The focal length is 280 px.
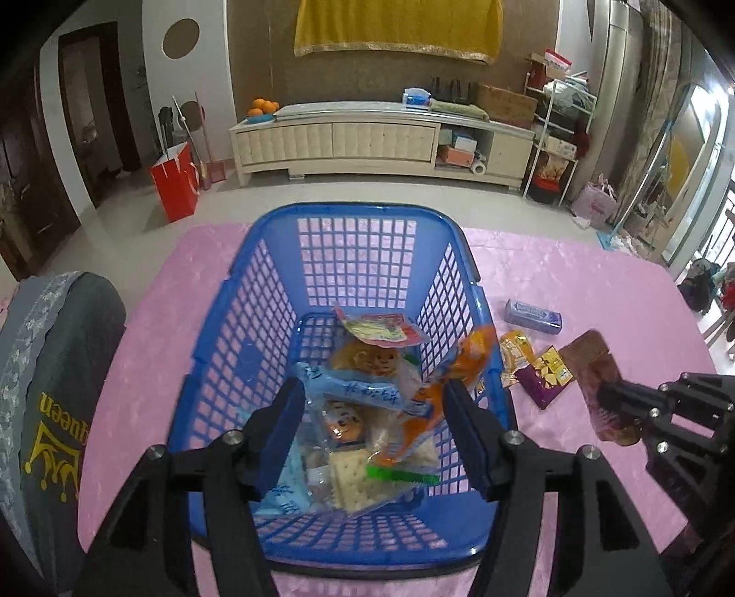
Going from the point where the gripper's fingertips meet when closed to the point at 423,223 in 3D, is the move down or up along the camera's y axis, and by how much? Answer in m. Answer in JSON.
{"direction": "up", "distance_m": 0.111}

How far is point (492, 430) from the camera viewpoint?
0.256 ft

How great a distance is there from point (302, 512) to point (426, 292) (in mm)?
222

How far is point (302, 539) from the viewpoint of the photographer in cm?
11.2

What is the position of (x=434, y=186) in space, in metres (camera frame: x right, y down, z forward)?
(0.346, -0.678, 1.436)

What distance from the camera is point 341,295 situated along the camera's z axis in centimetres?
30.8

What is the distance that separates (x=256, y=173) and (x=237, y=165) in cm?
20.4

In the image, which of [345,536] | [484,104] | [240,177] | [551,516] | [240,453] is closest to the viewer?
[240,453]

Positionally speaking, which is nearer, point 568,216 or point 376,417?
point 376,417

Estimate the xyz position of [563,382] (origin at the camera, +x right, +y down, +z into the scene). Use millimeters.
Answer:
(215, 84, 256)

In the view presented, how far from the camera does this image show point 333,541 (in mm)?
114

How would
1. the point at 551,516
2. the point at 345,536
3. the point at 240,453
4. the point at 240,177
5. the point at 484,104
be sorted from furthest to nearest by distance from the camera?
the point at 240,177 → the point at 484,104 → the point at 551,516 → the point at 345,536 → the point at 240,453

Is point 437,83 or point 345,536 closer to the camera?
point 345,536

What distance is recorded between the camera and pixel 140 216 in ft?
4.285

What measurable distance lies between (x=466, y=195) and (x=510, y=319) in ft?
4.263

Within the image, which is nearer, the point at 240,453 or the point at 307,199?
the point at 240,453

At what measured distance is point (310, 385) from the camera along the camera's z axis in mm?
191

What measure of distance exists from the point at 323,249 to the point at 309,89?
1.675m

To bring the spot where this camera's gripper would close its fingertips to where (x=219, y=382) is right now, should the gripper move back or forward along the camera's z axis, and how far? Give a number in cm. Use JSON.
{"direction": "forward", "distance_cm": 2.3}

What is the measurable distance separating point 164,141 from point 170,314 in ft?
6.082

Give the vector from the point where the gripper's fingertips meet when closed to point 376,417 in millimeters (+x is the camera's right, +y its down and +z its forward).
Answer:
(3, 43, 58)

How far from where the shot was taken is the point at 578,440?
0.219 meters

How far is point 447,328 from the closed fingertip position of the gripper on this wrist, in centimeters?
10.9

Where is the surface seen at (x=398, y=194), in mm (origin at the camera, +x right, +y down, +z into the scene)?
(131, -578, 1355)

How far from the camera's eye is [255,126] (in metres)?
1.161

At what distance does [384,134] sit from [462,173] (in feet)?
1.630

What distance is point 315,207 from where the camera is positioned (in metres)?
0.238
